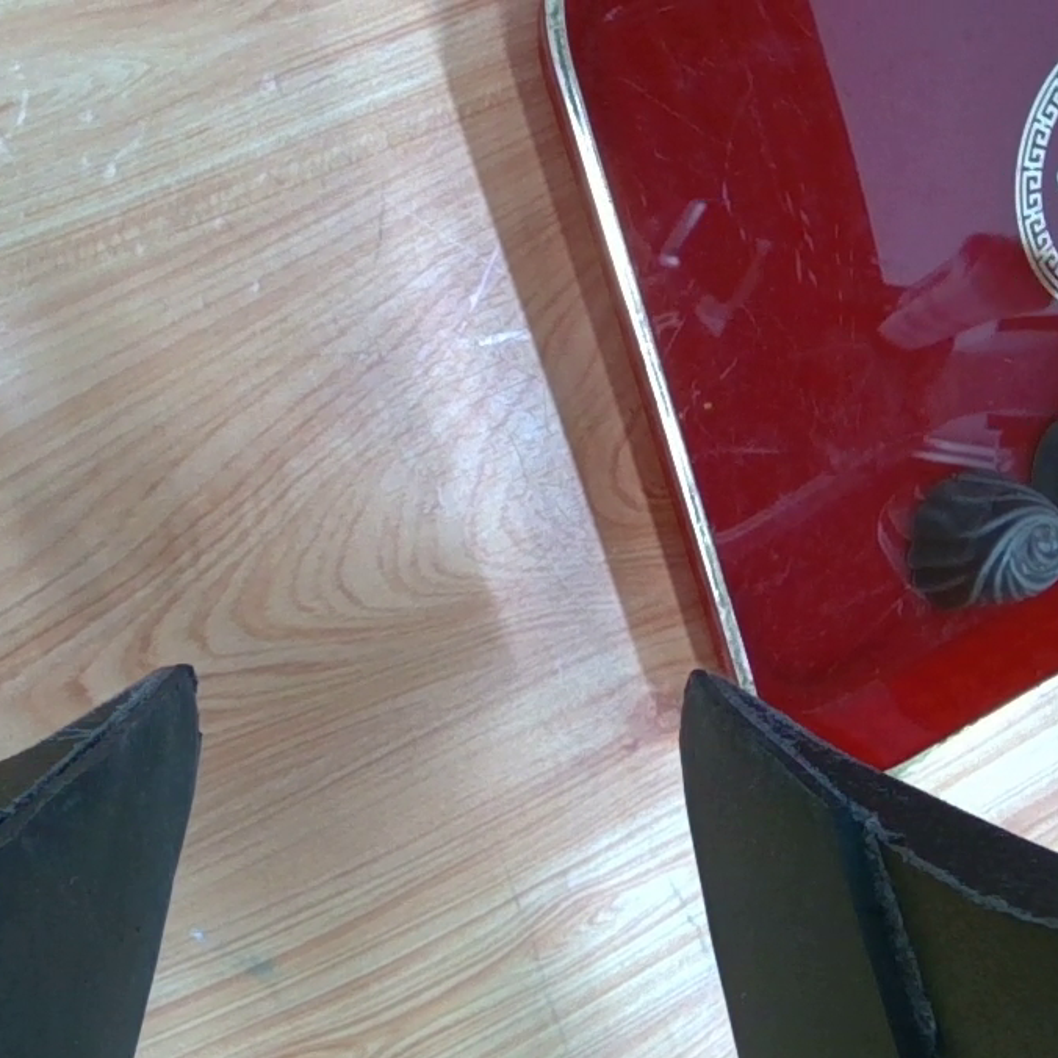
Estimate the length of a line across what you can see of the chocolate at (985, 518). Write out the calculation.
True span ~ 2.6 cm
Edge pixels: (980, 471), (996, 603)
Span in the image = sqrt((996 - 980)**2 + (603 - 471)**2) = 133 px
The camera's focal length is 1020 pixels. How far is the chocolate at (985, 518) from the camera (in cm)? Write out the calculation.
Distance from the camera = focal length * true span / span in the image = 1020 * 2.6 / 133 = 19.9 cm
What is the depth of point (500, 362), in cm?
17.1
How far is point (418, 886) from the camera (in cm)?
18.9
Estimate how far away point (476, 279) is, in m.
0.166
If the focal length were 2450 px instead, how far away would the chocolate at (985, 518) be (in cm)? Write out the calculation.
Distance from the camera = focal length * true span / span in the image = 2450 * 2.6 / 133 = 47.9 cm
